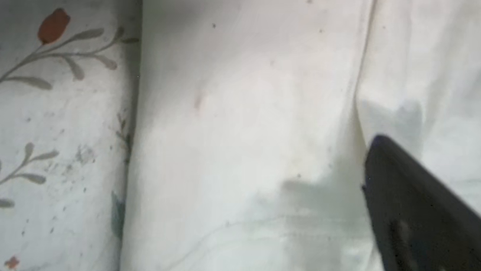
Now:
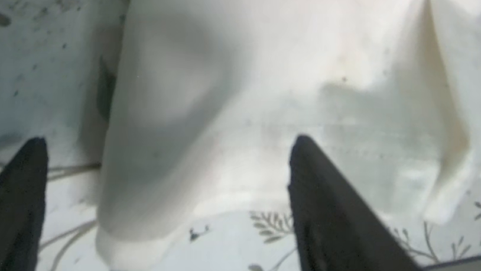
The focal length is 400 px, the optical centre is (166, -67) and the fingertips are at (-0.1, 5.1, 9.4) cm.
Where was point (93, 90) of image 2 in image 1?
[108, 217]
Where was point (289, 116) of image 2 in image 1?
[258, 213]
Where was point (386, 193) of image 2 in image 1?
[334, 268]
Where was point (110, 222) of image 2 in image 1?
out of view
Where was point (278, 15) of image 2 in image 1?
[240, 141]
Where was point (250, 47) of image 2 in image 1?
[221, 170]
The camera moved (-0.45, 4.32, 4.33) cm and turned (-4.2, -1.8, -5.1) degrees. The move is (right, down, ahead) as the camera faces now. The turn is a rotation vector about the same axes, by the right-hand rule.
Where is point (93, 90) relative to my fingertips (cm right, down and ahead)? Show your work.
Match in image 1: (108, 217)
Lens distortion: small, but non-square pixels can throw off triangulation
Depth by eye ≈ 10.7 cm
Right of the camera ≈ -1.9 cm
Down from the camera ≈ 3.9 cm
Offset = (right, down, depth) − fingertips = (-1.9, 3.9, 10.7) − (-0.1, 5.1, 9.4) = (-1.8, -1.2, 1.3) cm
Would closing now pinch that exact spot? no
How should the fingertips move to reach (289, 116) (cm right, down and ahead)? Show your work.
Match in image 1: (258, 213)
Lens distortion: small, but non-square pixels can throw off triangulation
Depth by eye ≈ 12.2 cm
Right of the camera ≈ 3.8 cm
Down from the camera ≈ 5.2 cm
Offset = (right, down, depth) − fingertips = (3.8, 5.2, 12.2) − (-0.1, 5.1, 9.4) = (3.9, 0.1, 2.8) cm
Would closing now pinch that exact spot? no
